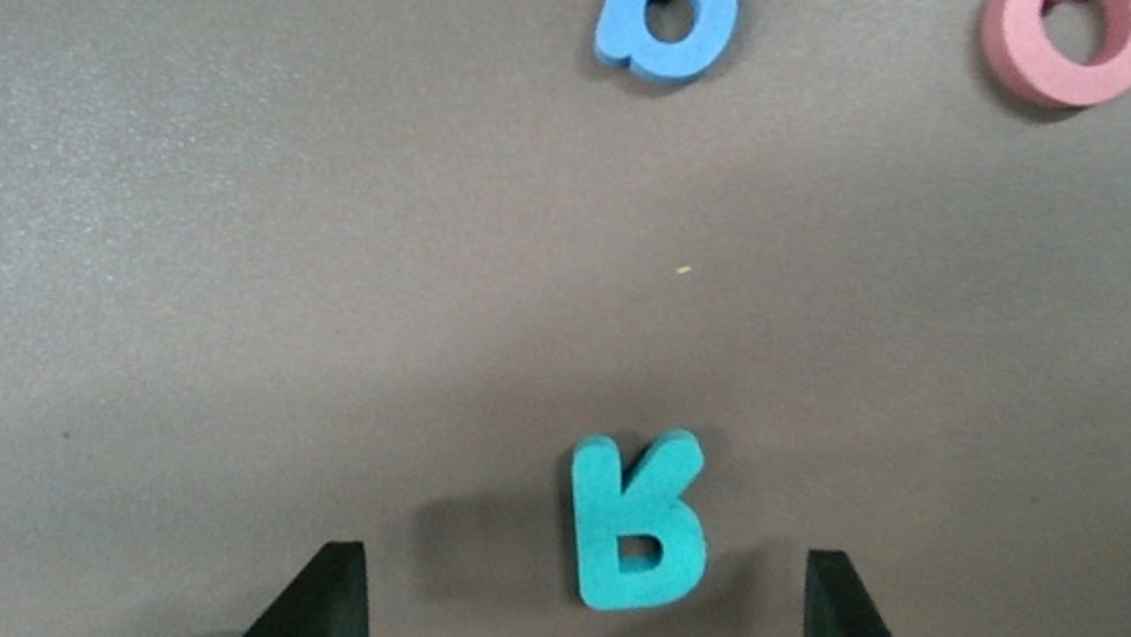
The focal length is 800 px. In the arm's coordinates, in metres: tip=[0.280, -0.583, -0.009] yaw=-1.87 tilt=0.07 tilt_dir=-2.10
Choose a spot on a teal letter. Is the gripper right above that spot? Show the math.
Teal letter: at (637, 520)
Going straight down, the gripper lands at: (586, 592)
Offset right in the image ≈ 0.011 m
Offset up in the image ≈ 0.019 m
Image right, in the arm's axes = (cos(yaw), sin(yaw)) = (cos(-1.87), sin(-1.87)) = (-0.295, -0.956)
Image up, in the arm's axes = (-sin(yaw), cos(yaw)) = (0.956, -0.295)
Move = offset right * image right + offset up * image up = 0.011 * (-0.295, -0.956) + 0.019 * (0.956, -0.295) = (0.015, -0.016) m
Goal = tip + move = (0.280, -0.583) + (0.015, -0.016) = (0.295, -0.599) m
Distance to move = sqrt(0.015^2 + (-0.016)^2) = 0.022 m
Lined up (within 0.02 m)? 0.022 >= 0.02, so no
